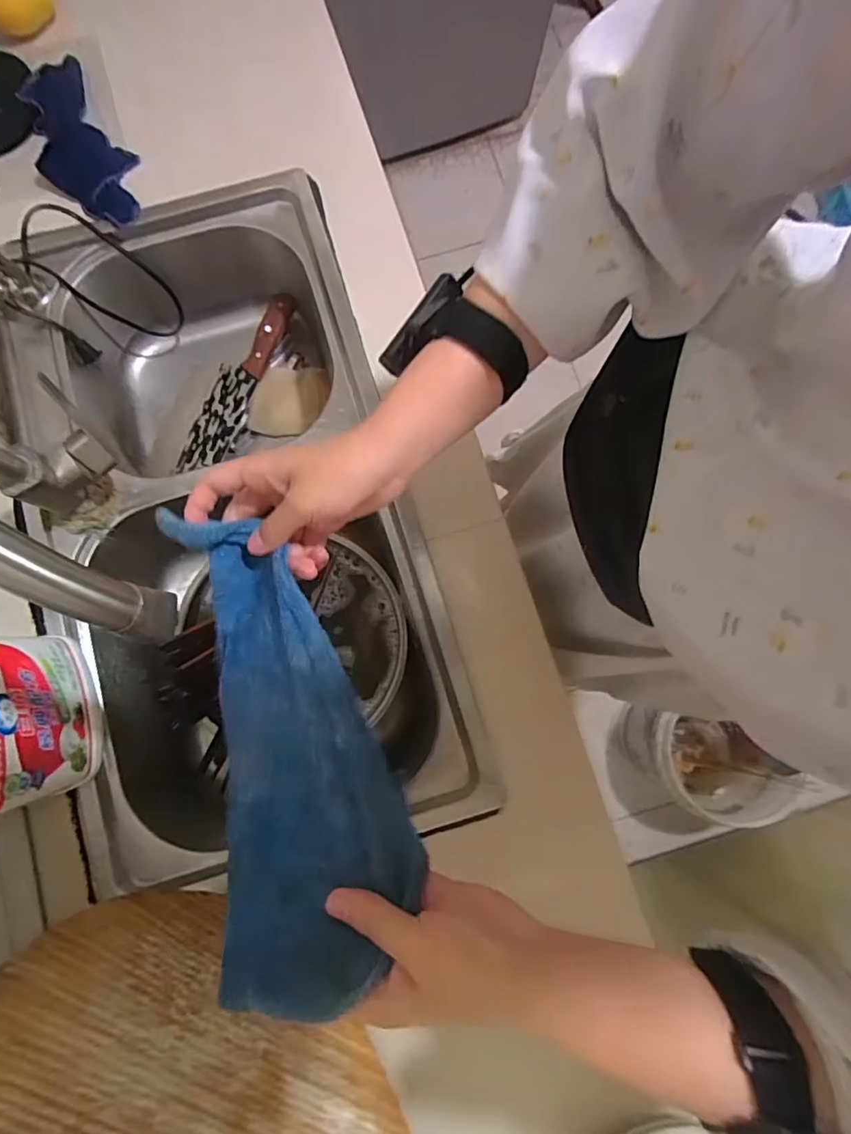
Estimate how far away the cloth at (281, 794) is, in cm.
34.0
